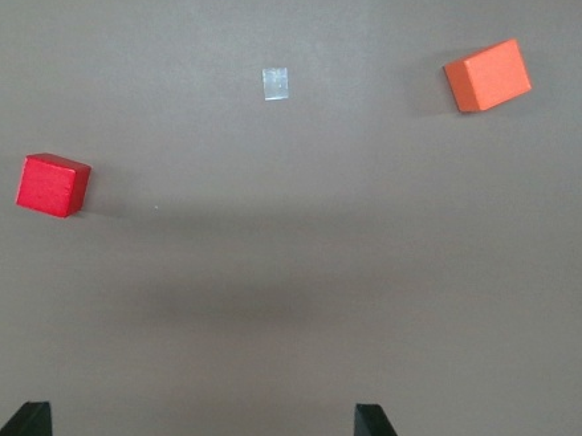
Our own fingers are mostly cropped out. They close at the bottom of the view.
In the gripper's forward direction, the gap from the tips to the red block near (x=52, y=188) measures 33.3 centimetres.
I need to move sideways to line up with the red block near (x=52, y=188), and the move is 16.7 centimetres left.
